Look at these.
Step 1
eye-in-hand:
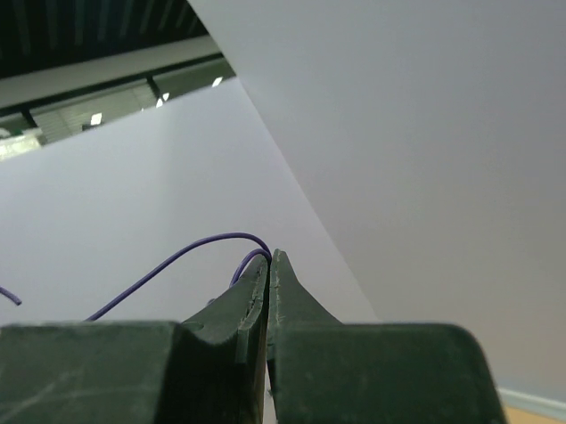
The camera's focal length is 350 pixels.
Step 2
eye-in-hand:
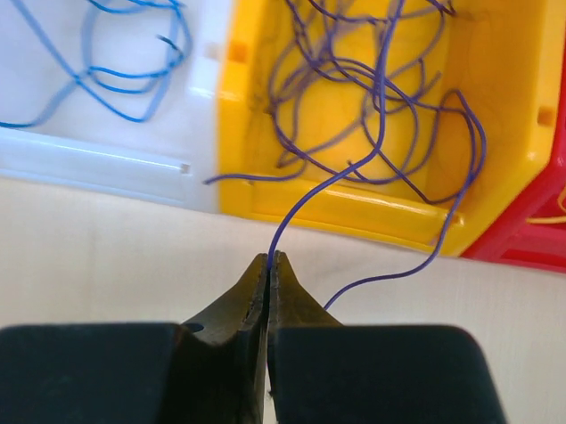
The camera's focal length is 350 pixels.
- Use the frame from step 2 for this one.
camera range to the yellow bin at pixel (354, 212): 6.4 inches.
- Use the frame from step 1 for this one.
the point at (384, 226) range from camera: 30.6 inches.
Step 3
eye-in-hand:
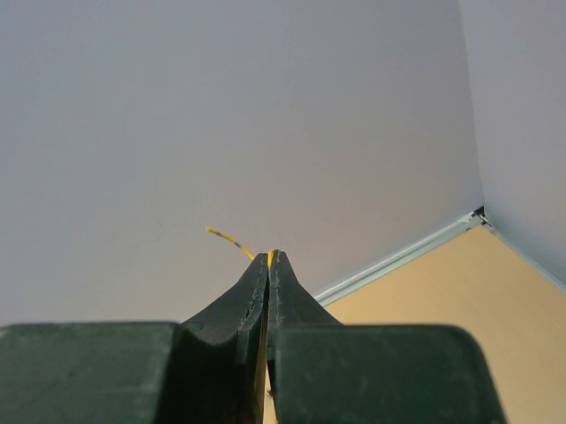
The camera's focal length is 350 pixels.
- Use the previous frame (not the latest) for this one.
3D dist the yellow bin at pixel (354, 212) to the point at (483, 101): 3.0 inches.
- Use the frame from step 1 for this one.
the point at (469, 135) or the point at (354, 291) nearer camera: The point at (469, 135).
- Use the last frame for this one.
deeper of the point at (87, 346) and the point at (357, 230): The point at (357, 230).
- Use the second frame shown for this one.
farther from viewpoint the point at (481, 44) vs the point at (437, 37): The point at (437, 37).
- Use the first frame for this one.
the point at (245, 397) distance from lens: 2.5 inches.
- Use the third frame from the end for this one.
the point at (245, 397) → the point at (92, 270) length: 26.4 inches.
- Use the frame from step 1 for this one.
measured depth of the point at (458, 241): 26.0 inches.
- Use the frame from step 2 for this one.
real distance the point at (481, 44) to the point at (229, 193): 5.4 inches.
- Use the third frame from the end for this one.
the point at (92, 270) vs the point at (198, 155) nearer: The point at (92, 270).
